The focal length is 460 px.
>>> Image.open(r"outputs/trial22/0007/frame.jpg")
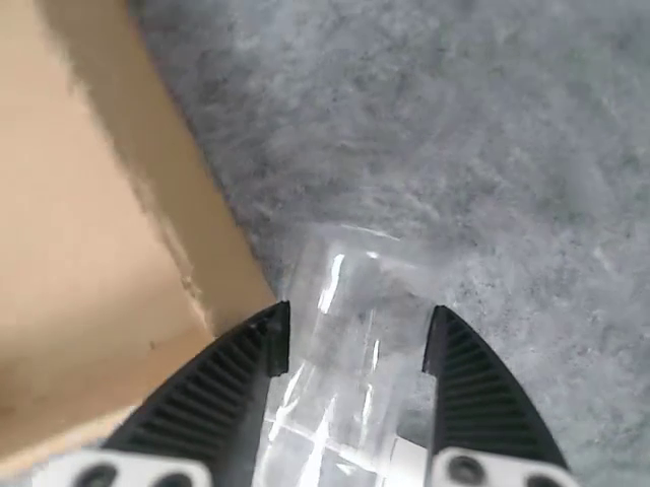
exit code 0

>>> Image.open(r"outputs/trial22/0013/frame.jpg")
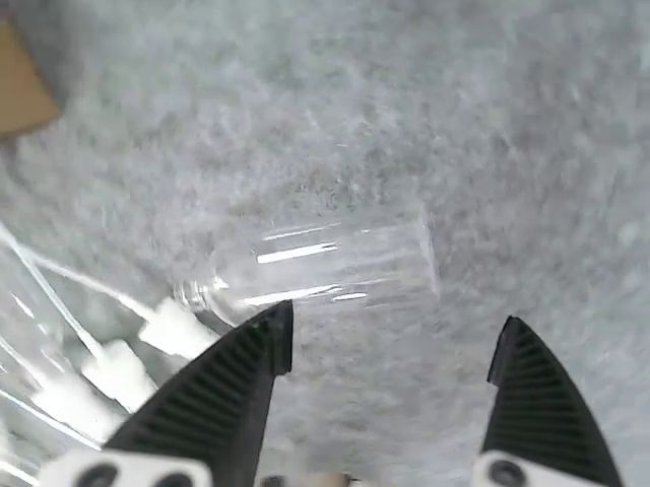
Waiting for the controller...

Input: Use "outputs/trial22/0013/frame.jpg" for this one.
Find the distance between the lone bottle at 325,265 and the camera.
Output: 8.6 in.
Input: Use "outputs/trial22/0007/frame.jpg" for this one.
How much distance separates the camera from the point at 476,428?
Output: 3.4 in.
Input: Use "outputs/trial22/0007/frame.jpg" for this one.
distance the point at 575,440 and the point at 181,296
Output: 5.4 in.
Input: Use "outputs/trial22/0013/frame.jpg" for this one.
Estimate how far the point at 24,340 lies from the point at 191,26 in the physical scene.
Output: 7.3 in.
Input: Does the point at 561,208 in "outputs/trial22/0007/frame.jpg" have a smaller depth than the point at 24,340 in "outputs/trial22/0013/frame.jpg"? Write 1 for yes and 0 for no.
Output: 1
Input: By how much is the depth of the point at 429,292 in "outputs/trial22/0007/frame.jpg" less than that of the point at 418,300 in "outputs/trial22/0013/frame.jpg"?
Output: 3.1 in.
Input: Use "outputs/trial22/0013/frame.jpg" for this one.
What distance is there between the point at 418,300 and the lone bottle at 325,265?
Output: 2.0 in.
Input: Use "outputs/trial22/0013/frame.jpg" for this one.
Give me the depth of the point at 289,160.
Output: 7.8 in.
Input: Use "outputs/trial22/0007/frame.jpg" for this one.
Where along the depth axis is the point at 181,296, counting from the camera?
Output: 6.1 in.
